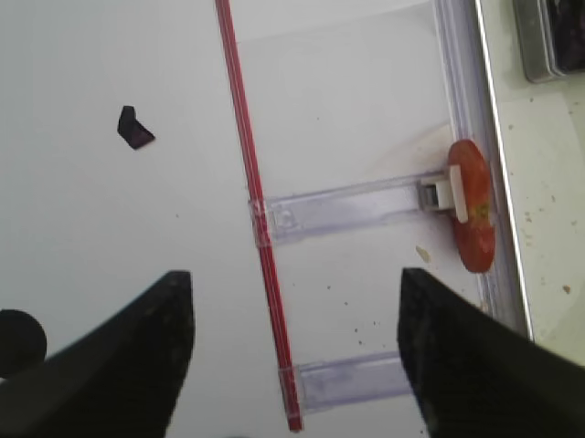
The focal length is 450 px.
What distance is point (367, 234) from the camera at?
It's 354 mm away.
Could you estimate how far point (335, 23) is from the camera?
Looks like 349 mm.
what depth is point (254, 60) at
354 mm or so.
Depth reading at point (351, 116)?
351 mm.
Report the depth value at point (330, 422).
Estimated at 362 mm.
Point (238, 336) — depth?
Close to 364 mm.
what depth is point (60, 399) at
The depth is 62 mm.
